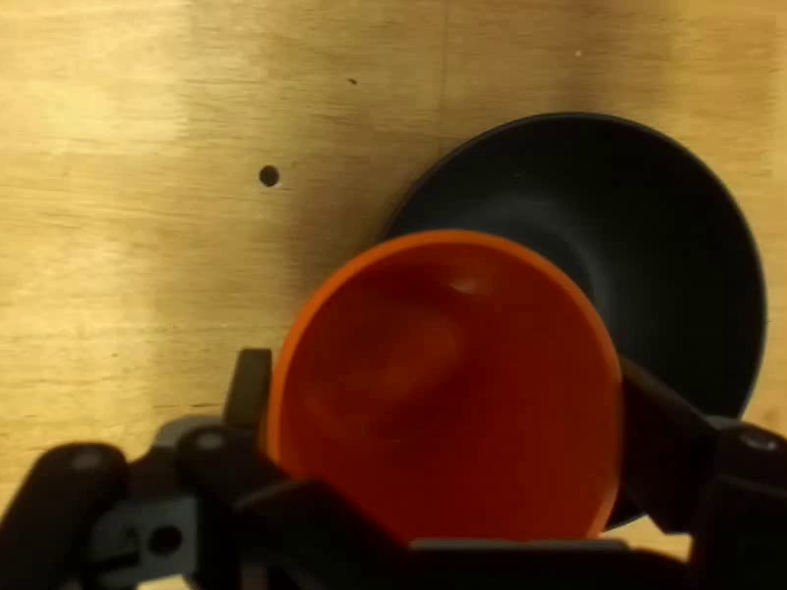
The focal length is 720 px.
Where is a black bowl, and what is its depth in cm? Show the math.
Position in the image: (575, 183)
Endpoints: (456, 149), (765, 318)
Apparent size = √((765 − 456)² + (318 − 149)²) = 352 px
Actual size ≈ 14.7 cm
Distance = focal length × actual size / apparent size = 720 × 14.7 / 352 = 30.1 cm
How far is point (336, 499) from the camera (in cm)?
9.7
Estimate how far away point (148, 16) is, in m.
0.32
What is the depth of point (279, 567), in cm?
9.0
